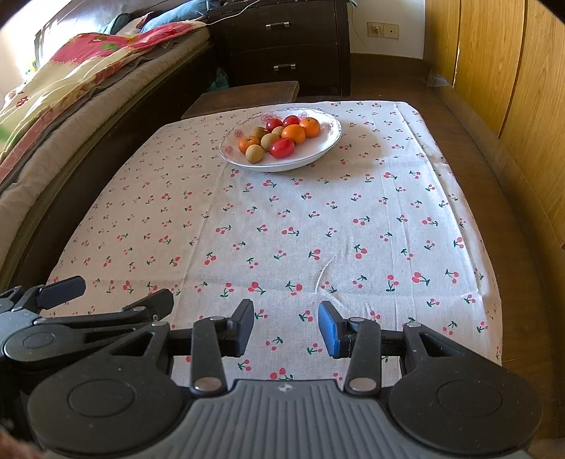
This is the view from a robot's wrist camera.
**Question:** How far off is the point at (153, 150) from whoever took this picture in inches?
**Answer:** Roughly 19 inches.

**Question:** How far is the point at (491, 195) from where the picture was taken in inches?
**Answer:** The depth is 24 inches.

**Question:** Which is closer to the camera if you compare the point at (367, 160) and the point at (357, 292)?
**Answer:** That's the point at (357, 292).

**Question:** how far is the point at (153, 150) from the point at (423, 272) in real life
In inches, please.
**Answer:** ~21 inches

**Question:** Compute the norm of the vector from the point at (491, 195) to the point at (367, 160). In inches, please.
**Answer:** I get 23 inches.

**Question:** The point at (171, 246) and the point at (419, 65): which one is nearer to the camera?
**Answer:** Closer: the point at (171, 246)

